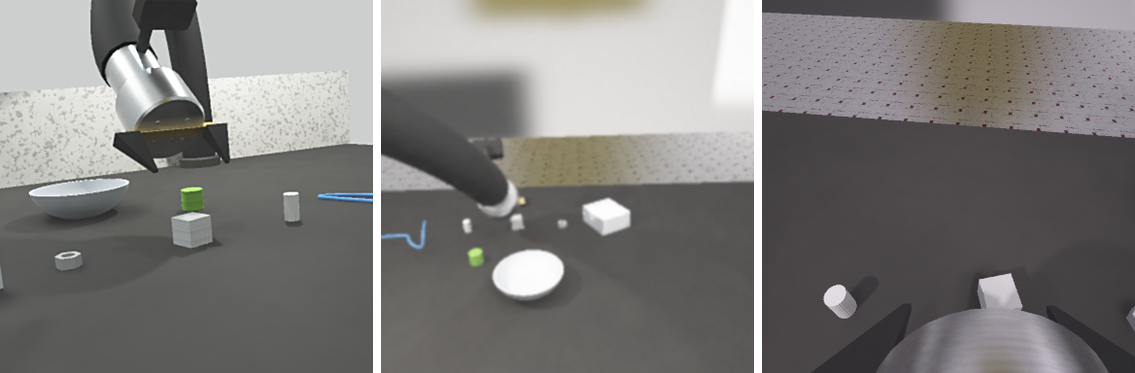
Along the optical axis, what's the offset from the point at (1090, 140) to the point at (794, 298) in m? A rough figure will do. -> -0.14 m
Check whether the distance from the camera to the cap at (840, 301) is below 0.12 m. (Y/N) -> N
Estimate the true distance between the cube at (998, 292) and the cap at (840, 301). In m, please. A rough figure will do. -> 0.12 m
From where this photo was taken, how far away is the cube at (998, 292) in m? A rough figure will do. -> 0.19 m
